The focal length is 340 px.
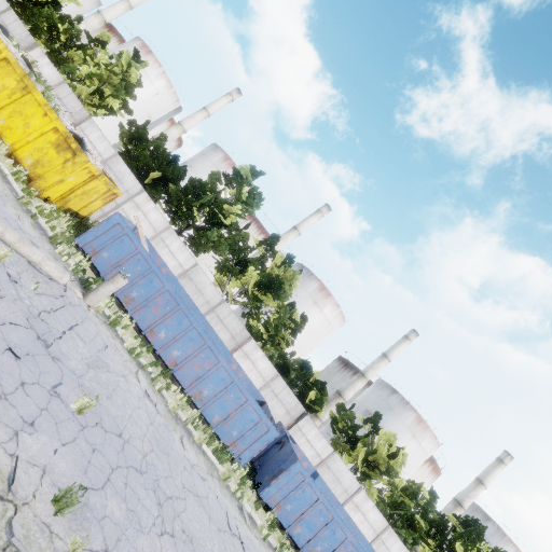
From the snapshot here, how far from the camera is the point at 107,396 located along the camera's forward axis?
28.3 feet

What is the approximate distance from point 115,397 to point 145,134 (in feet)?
70.6

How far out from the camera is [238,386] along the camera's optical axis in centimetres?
1494

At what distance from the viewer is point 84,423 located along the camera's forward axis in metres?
7.23

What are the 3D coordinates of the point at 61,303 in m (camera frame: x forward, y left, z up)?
(9.65, 6.09, -0.74)

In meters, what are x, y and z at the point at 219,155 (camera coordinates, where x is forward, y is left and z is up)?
(52.28, 8.97, 18.94)

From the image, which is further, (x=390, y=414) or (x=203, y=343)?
(x=390, y=414)

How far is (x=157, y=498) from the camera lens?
8.04m

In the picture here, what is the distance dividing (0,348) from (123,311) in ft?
27.6

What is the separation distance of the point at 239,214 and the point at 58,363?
18774 millimetres

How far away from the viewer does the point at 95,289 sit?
11527 mm

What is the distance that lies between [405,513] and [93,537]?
3014cm

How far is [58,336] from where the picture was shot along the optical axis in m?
8.32

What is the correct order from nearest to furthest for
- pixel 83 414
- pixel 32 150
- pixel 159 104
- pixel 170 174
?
pixel 83 414, pixel 32 150, pixel 170 174, pixel 159 104

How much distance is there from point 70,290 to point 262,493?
11.1 m

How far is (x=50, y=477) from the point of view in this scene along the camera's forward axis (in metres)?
5.53

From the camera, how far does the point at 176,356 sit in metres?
14.6

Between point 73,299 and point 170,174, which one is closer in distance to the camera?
point 73,299

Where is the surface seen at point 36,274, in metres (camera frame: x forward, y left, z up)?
(9.36, 6.68, 0.08)

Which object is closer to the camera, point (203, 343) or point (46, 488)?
point (46, 488)

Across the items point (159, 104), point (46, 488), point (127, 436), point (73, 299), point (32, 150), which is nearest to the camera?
point (46, 488)

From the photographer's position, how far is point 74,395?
7.47 meters

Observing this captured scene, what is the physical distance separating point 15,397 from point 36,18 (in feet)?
104
